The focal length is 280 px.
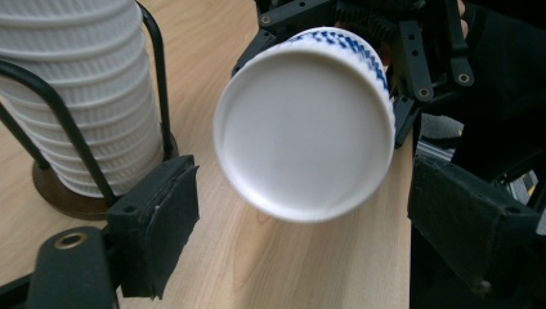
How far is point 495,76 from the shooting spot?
25.5 cm

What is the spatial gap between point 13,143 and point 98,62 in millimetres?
172

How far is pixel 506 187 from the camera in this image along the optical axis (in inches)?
51.58

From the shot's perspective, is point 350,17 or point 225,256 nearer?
point 350,17

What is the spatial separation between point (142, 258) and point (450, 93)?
16.0 cm

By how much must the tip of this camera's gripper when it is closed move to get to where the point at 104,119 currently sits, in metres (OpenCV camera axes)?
(-0.105, -0.028, 0.044)

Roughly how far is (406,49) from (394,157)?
19.0 centimetres

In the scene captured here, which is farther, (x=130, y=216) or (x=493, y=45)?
(x=493, y=45)

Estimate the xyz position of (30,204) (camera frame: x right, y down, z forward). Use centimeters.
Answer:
(-18.2, 3.7, 20.7)

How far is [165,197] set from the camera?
0.07 metres

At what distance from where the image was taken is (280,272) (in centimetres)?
21.2

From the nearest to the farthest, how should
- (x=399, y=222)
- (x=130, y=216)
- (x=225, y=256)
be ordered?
(x=130, y=216) → (x=225, y=256) → (x=399, y=222)

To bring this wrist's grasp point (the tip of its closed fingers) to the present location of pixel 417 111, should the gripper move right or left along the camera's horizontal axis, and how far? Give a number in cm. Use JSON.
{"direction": "right", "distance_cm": 6.6}

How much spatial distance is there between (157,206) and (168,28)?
0.39 m

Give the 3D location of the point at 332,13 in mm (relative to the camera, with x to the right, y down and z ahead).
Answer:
(36, -85, 167)

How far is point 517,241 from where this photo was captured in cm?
6.3

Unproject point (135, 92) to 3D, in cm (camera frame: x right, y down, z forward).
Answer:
(-8.2, -3.7, 16.5)

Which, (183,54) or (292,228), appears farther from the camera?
(183,54)

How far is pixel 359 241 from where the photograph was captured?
240 millimetres

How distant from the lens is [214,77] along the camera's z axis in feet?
1.12

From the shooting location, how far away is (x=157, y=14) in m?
0.41

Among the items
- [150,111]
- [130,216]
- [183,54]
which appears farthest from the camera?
[183,54]

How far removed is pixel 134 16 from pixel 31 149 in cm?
13.4

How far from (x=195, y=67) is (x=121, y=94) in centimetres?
20.7

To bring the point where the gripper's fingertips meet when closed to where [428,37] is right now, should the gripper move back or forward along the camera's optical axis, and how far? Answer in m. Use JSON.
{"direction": "forward", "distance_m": 0.048}

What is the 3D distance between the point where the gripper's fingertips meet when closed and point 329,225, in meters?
0.15

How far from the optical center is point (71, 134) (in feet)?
0.48
